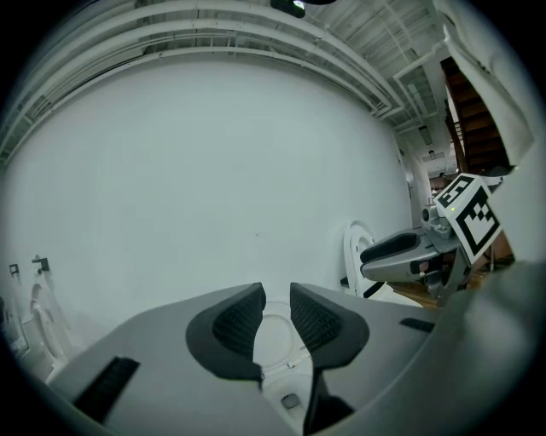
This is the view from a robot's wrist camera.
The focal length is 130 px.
Q: How far is pixel (260, 245) from me, looking through this camera? No need to be exact. Tell me briefly.
A: About 27in from the camera.
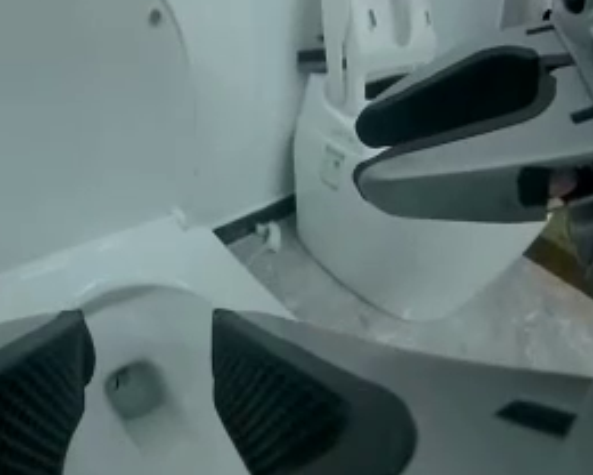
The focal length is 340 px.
Q: How far is pixel (115, 437) from me, looking through this camera? No need to be exact. Tell me briefly.
A: About 18in from the camera.
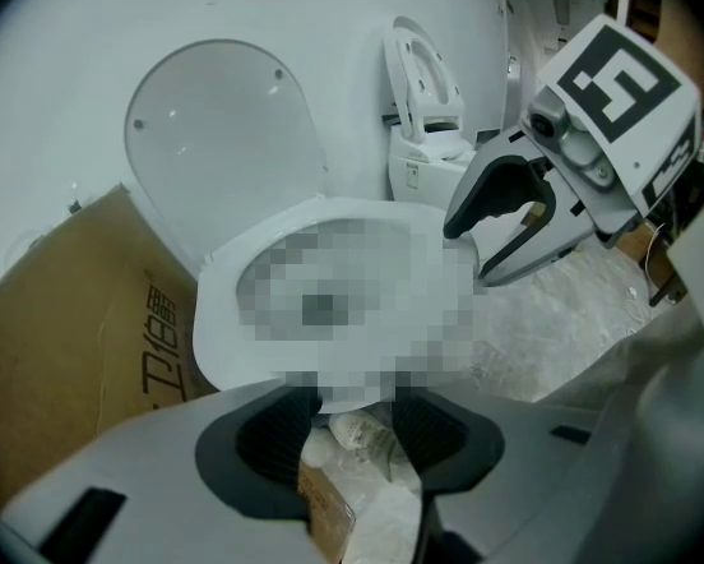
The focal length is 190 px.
Q: How far is pixel (272, 232) from me, looking through this camera? No need to be exact. Tell me briefly.
A: About 15in from the camera.
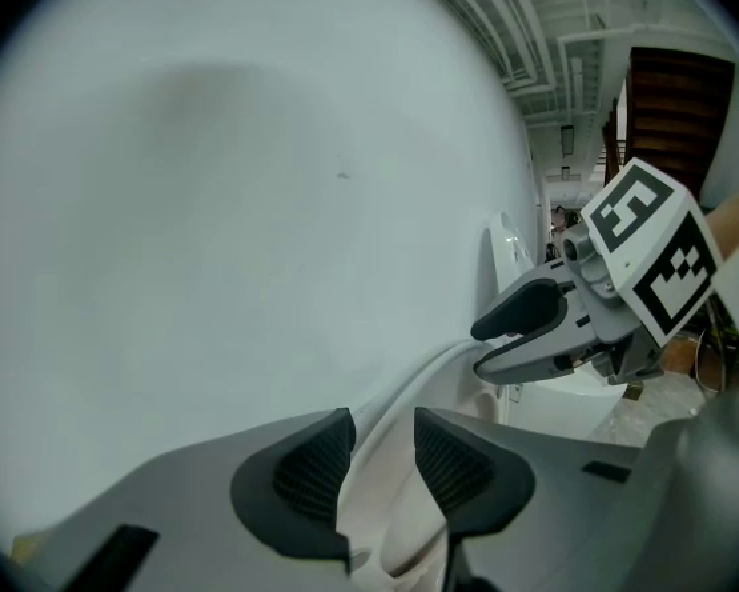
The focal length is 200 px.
Q: How far is pixel (233, 311) from me, looking through this camera? No need to be exact. Tell me briefly.
A: About 9in from the camera.
